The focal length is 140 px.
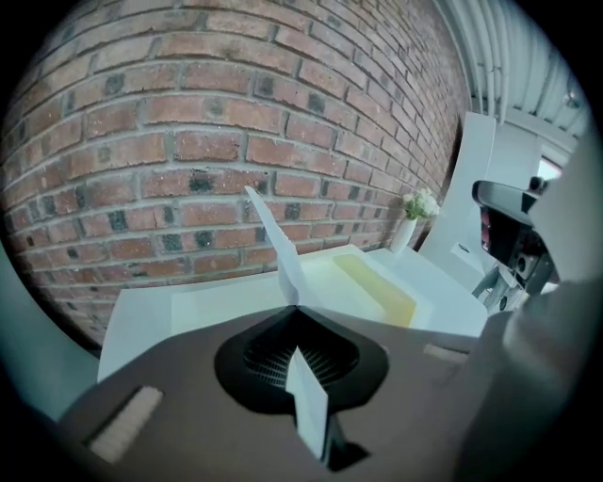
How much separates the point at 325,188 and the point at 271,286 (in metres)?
0.271

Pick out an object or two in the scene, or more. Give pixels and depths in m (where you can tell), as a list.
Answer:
- folder (377,283): 0.353 m
- sheet (290,269)

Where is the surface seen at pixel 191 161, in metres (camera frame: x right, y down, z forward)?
(-0.171, -0.124, 0.178)

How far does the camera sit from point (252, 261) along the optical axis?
1.110 feet

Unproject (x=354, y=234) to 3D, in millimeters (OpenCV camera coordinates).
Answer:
(202, -13, 495)

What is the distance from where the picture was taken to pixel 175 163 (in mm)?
166

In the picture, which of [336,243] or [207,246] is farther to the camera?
[336,243]

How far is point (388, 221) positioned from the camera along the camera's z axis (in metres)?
0.585

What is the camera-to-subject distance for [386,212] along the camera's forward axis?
537mm

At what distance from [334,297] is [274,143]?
360 mm

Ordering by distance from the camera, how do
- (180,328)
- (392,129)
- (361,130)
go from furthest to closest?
(392,129), (361,130), (180,328)

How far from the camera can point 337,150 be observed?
0.955 ft

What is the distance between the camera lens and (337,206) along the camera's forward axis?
1.255 feet

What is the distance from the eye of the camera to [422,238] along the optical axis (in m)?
1.137

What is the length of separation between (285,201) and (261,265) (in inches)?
6.78

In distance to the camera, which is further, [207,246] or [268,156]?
[207,246]

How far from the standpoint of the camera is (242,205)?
0.260 m

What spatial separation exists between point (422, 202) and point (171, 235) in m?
0.757
